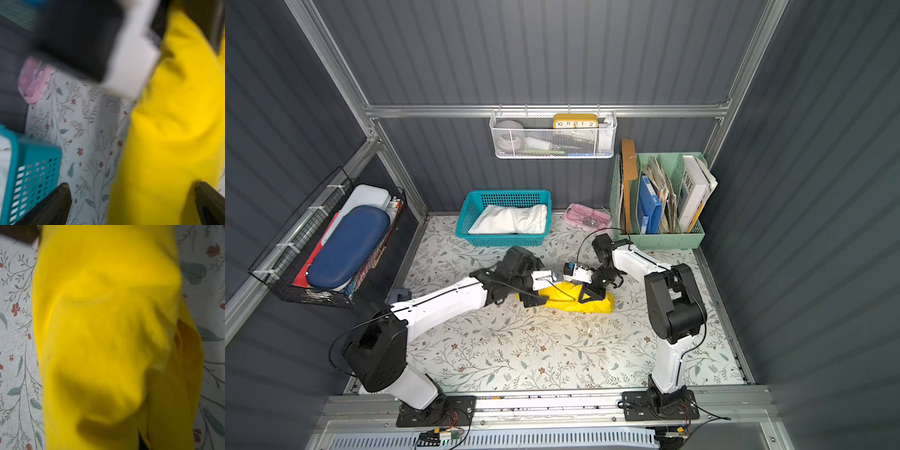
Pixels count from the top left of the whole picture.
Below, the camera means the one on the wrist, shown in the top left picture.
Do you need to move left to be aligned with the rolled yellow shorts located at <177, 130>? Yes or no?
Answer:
No
